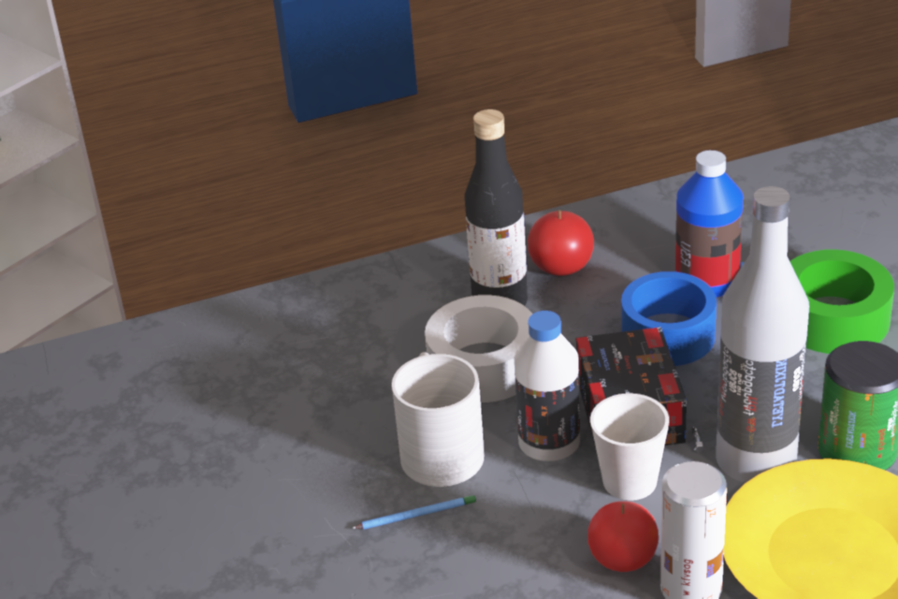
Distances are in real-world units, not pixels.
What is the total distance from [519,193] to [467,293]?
15.7 centimetres

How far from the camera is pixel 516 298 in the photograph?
180.9 cm

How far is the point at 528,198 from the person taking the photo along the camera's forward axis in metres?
3.63

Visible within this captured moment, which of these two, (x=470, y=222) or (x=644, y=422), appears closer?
(x=644, y=422)

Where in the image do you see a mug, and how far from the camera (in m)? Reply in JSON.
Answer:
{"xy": [438, 432], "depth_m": 1.575}

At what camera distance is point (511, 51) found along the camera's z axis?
13.582 ft

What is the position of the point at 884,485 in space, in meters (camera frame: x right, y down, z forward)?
(0.398, 0.170, 1.553)

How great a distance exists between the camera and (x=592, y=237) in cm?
184.7

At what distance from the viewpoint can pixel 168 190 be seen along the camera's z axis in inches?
147.82

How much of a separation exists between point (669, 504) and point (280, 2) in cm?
254.7

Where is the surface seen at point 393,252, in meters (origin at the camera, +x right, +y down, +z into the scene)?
(-0.063, -0.053, 1.921)

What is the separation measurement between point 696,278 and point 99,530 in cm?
65.5

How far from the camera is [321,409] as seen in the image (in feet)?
5.63

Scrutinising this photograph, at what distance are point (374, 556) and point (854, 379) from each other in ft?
1.52

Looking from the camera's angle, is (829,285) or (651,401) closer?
(651,401)

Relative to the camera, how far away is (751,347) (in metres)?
1.49

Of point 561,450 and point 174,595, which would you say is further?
point 561,450

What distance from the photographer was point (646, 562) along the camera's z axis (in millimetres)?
1498
